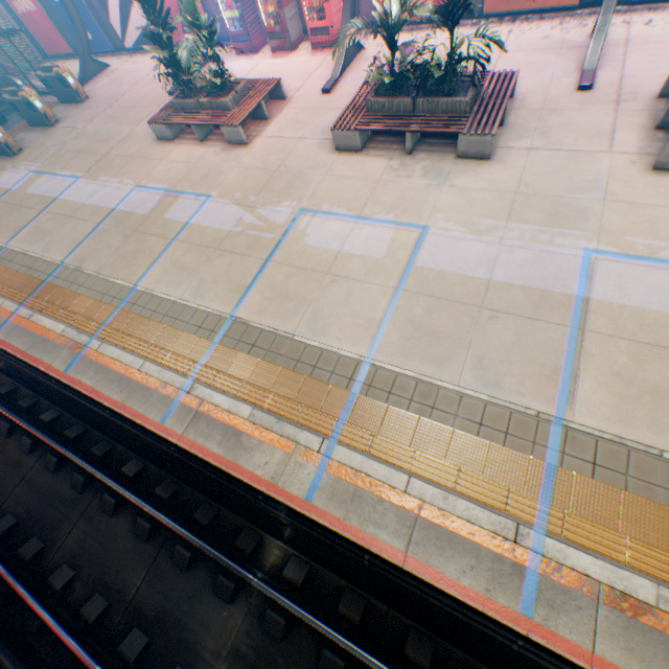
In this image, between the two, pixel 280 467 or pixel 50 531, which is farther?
pixel 50 531

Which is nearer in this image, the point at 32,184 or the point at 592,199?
the point at 592,199

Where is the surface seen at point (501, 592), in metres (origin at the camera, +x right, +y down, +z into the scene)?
(1.93, 2.98, 3.87)

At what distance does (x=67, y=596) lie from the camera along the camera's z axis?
6.01 m

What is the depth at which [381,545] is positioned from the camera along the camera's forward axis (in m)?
4.35

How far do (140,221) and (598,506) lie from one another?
37.5 ft

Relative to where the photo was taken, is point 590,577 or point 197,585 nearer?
point 590,577

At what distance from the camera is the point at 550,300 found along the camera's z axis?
553 cm

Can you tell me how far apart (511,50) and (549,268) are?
27.1 ft

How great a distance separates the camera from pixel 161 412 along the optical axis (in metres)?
6.10

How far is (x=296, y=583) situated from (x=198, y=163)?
11.1 m

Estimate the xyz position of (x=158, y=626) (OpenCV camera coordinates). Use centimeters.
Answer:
(-288, 478, 547)

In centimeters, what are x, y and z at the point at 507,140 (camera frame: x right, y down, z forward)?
(403, -451, 779)

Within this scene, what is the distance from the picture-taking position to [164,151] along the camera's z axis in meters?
11.2

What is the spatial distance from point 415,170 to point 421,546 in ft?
24.9

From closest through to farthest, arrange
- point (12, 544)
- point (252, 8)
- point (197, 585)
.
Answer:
point (197, 585) → point (12, 544) → point (252, 8)

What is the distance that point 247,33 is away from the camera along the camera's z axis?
43.7ft

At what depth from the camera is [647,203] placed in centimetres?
609

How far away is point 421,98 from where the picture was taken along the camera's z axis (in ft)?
25.6

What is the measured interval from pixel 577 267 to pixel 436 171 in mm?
3770

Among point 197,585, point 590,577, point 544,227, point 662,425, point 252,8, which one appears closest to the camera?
point 590,577

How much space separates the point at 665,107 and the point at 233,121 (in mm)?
10570

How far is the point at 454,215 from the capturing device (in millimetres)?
6949
